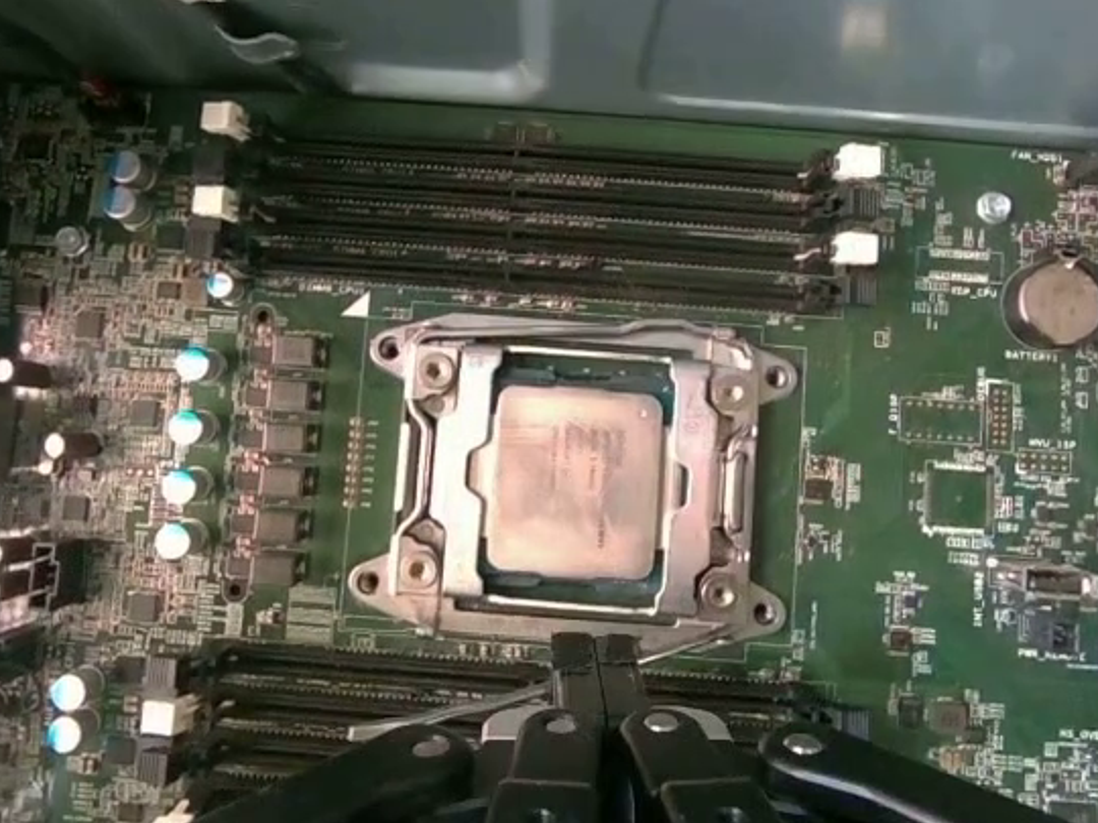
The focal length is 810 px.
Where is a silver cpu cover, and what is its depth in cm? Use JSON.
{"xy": [590, 504], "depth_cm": 18.4}
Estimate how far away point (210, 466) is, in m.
0.194
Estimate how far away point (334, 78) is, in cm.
20.1
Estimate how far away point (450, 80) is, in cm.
19.9
